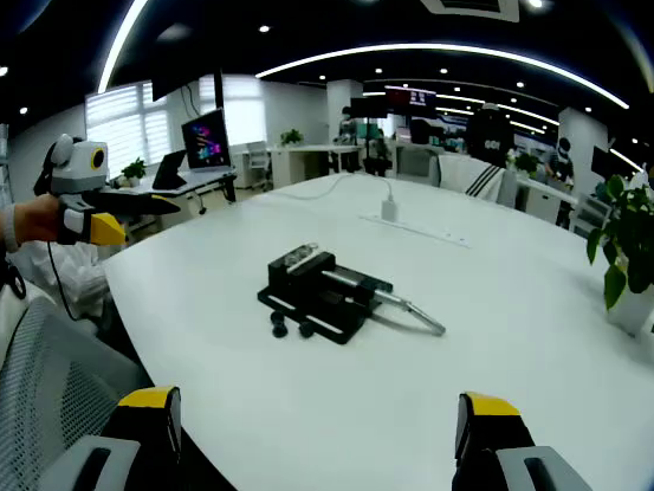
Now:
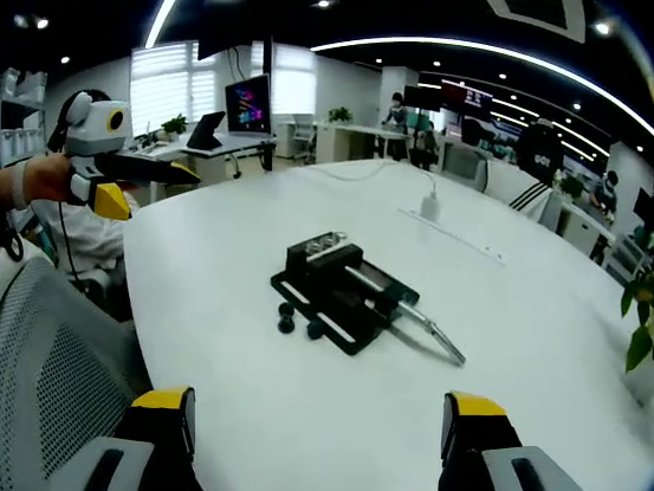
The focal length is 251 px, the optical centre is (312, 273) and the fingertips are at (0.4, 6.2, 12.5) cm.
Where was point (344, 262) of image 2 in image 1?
[320, 267]
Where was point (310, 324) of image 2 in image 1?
[301, 326]
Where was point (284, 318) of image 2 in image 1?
[277, 325]
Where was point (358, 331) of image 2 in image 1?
[344, 324]
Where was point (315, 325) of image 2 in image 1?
[305, 326]
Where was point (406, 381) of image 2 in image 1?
[395, 357]
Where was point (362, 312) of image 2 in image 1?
[345, 307]
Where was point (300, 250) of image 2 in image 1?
[280, 264]
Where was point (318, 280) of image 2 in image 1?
[300, 287]
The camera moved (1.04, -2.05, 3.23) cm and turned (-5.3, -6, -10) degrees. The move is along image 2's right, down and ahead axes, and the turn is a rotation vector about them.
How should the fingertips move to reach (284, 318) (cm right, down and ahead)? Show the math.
Match in image 1: (277, 325)
Lens distortion: small
Corrected for the turn = (277, 325) rotated by (5.3, 6, 10) degrees = (297, 296)
Disparity in y = 296 - 318 = -22 px
Pixels from centre = 296 - 273 = 23 px
Depth = (focal length * move down - pixels from centre * move ahead) / disparity = (251 * (-2.05) - 23 * 3.23) / (-22) = (-514.55 - 74.29) / (-22) = -588.84 / (-22) = 26.8 cm
Right of the camera = (x - centre x) * depth / focal length = (284 - 312) * 26.8 / 251 = -3.0 cm
Down from the camera = (y - centre y) * depth / focal length = (318 - 273) * 26.8 / 251 = 4.8 cm
Offset = (right, down, depth) - fingertips = (-3.0, 4.8, 26.8) - (0.4, 6.2, 12.5) = (-3.4, -1.4, 14.3) cm
Between the fingers? no
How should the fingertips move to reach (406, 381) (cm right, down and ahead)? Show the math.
Match in image 1: (395, 357)
Lens distortion: too large to triangulate
Depth: about 21.5 cm
Right of the camera: about 9.1 cm
Down from the camera: about 10.4 cm
Offset = (right, down, depth) - fingertips = (9.1, 10.4, 21.5) - (0.4, 6.2, 12.5) = (8.7, 4.2, 9.0) cm
Between the fingers? no
